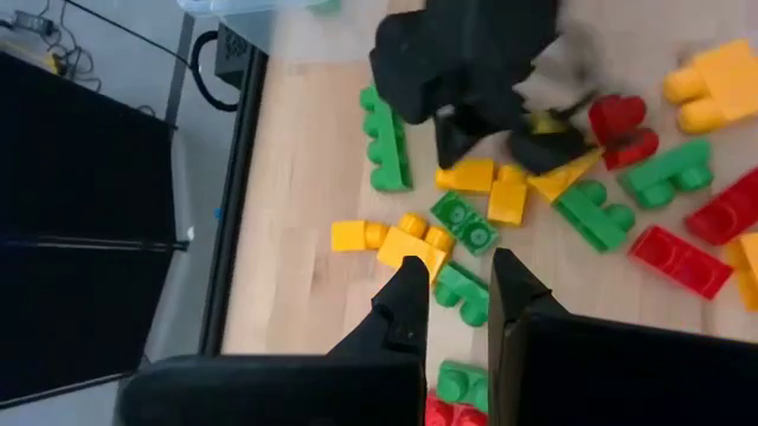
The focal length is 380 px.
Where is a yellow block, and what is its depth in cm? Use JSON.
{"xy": [469, 176], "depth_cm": 37.2}
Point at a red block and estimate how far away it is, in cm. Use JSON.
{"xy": [691, 266], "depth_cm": 30.1}
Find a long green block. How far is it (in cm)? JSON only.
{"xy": [675, 170], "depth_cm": 31.8}
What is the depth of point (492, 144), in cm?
39.9
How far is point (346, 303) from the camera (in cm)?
43.0
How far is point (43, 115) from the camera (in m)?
1.19
